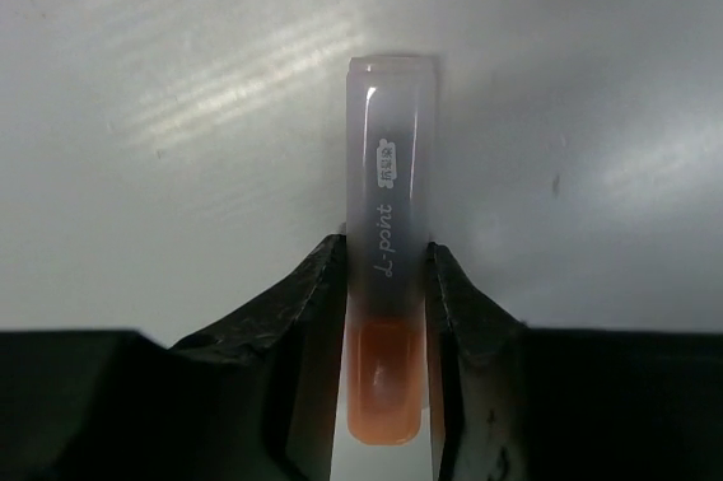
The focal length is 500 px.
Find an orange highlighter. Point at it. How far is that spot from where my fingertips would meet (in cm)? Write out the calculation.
Where the fingertips would meet: at (387, 252), depth ≈ 14.9 cm
Orange highlighter: at (391, 89), depth ≈ 12.9 cm
Ahead = object depth − fingertip depth = 12.9 − 14.9 = -2.0 cm
Right of the fingertips ≈ 0.2 cm
Down from the fingertips ≈ -4.4 cm
Distance = √(ahead² + right² + down²) = √((-2.0)² + 0.2² + (-4.4)²) = 4.8 cm
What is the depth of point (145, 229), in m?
0.154
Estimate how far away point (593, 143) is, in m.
0.145
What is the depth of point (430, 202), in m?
0.151
